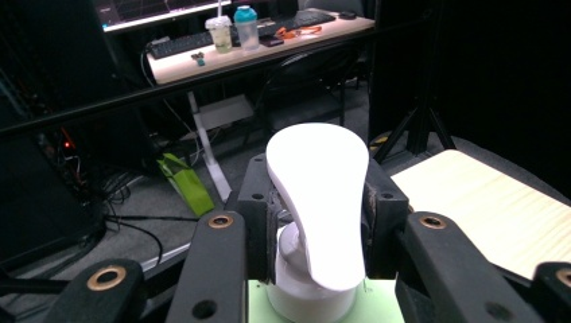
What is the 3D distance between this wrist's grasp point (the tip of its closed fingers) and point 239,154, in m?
1.828

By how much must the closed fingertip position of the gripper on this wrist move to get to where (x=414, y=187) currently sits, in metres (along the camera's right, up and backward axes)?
(0.262, -0.048, -0.501)

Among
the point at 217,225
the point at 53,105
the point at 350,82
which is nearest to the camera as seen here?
the point at 217,225

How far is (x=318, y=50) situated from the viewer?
1.060 m

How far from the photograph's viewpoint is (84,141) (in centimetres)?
175.8

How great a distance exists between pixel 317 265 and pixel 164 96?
3.228 ft

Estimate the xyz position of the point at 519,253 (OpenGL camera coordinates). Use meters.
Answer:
(0.377, -0.149, -0.467)

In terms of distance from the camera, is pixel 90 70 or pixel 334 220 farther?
pixel 90 70

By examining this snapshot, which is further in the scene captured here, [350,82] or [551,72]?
[350,82]

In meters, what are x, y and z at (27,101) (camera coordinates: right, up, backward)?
(-1.209, 0.282, -1.360)

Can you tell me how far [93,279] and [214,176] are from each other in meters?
1.653

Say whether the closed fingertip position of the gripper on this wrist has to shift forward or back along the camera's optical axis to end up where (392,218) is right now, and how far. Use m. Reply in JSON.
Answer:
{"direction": "back", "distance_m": 0.034}

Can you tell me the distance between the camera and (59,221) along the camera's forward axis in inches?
51.87

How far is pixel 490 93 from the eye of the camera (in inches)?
47.43

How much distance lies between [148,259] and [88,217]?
0.363 meters

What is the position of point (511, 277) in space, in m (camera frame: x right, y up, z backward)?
(0.050, -0.026, -0.064)

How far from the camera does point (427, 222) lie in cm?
7.2

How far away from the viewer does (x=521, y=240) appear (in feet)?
1.595

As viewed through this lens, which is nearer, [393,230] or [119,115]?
[393,230]

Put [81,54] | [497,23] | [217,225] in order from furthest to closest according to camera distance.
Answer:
[81,54] → [497,23] → [217,225]

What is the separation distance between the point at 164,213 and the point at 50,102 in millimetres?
782

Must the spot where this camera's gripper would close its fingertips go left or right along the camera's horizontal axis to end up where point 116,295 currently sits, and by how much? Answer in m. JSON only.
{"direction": "left", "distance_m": 0.040}

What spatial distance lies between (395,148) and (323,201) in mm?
1815

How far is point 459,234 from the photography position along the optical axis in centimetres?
6.5

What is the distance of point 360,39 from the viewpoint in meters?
1.143

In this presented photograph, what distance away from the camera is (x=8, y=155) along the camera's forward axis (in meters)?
1.114

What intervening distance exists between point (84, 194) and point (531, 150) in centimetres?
206.4
